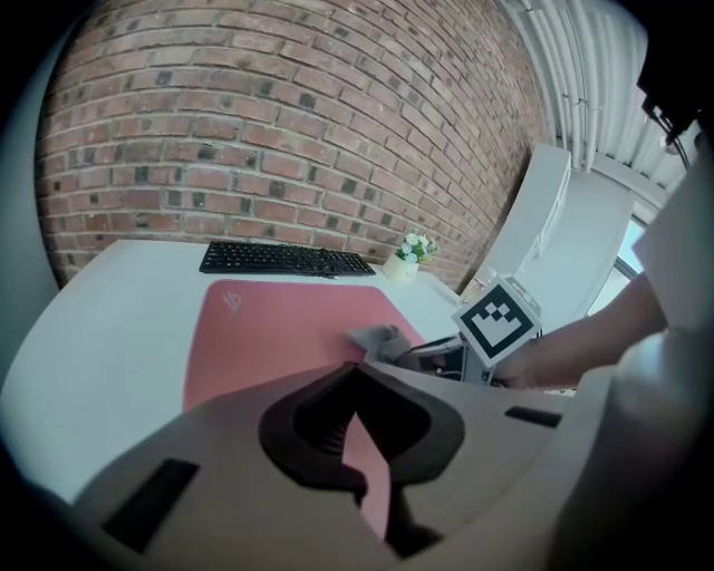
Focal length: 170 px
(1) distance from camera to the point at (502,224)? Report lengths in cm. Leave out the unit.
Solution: 101.6
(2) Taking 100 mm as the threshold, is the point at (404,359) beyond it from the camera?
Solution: Yep
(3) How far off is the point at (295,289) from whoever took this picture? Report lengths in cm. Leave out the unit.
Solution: 33.7
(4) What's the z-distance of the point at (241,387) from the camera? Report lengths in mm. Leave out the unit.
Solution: 148
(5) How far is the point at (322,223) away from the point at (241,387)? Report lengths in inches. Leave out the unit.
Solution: 17.7
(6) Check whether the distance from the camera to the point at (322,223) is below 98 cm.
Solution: Yep
